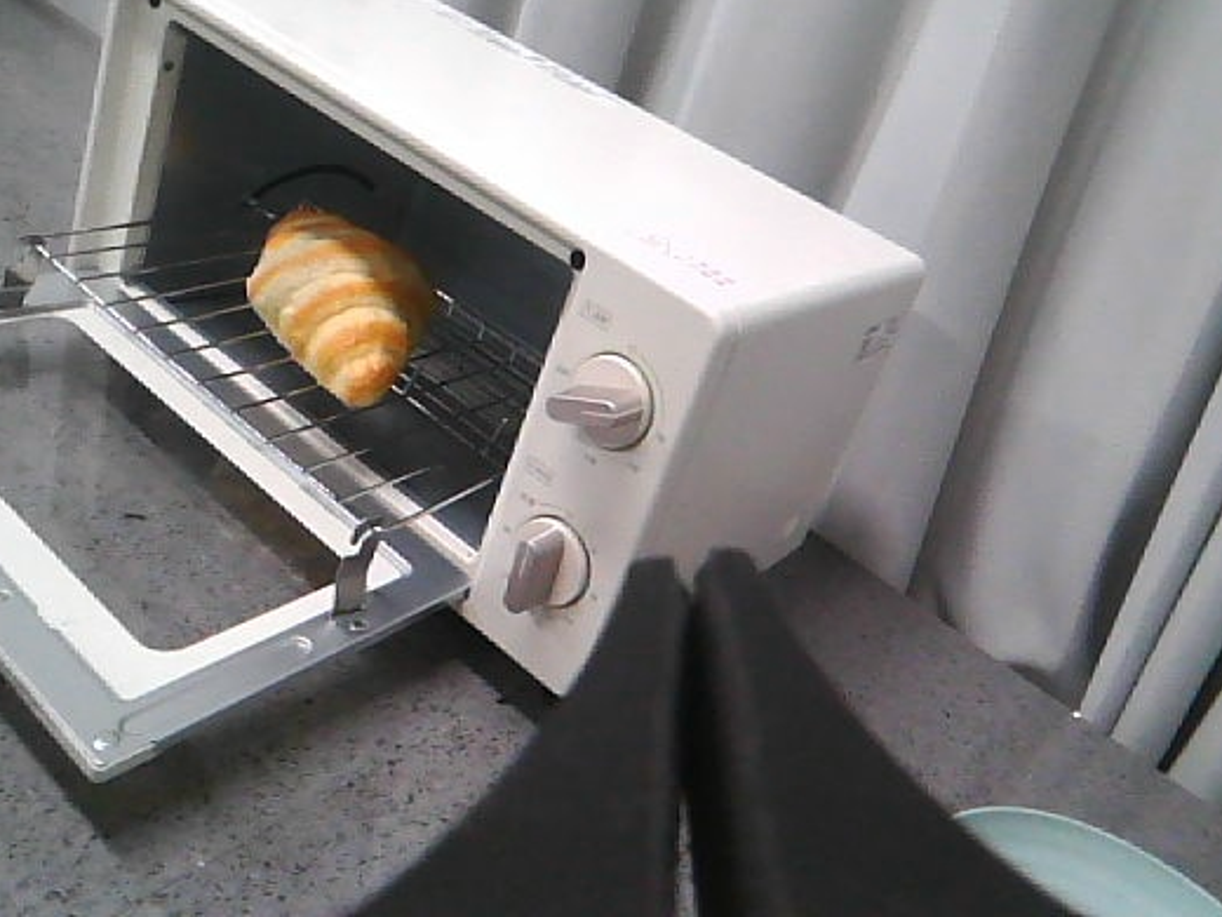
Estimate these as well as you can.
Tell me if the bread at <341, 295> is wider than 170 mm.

Nope

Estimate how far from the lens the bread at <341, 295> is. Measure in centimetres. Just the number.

51.5

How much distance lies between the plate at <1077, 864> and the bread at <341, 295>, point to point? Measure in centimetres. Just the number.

41.2

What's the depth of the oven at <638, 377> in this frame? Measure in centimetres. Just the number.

42.2

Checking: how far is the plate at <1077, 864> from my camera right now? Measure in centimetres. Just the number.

51.1

